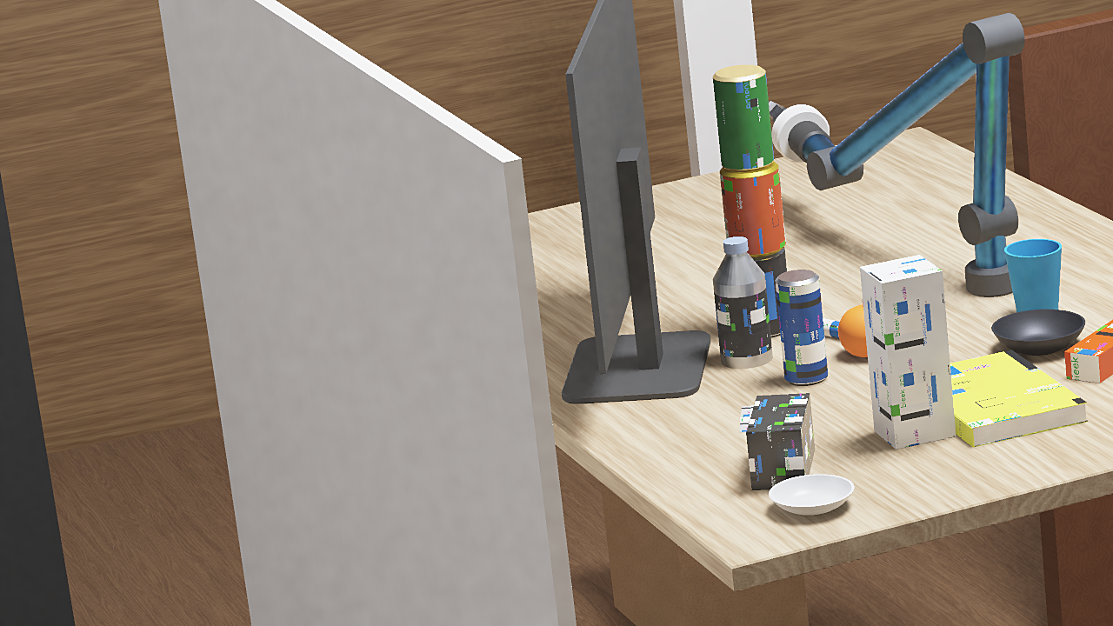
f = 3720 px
The distance from the can at column 743, row 118 to the box at column 908, row 351 is 48 cm.
The range from the camera to the box at column 908, row 351 is 425 cm.
In the comparison between the bowl at column 811, row 494 and the spot at column 241, row 222, the closer to the camera is the bowl at column 811, row 494.
By my estimate, the can at column 743, row 118 is 460 cm from the camera.
The vector from the bowl at column 811, row 494 to the spot at column 18, row 422 has a length of 192 cm.
Comparing the spot at column 398, row 534 with the spot at column 18, row 422, the object at greater depth is the spot at column 18, row 422.
In terms of distance to the camera, between the spot at column 754, row 457 and the spot at column 236, row 405 the larger belongs to the spot at column 236, row 405.
In this image, the depth of the spot at column 724, row 248 is roughly 457 cm.
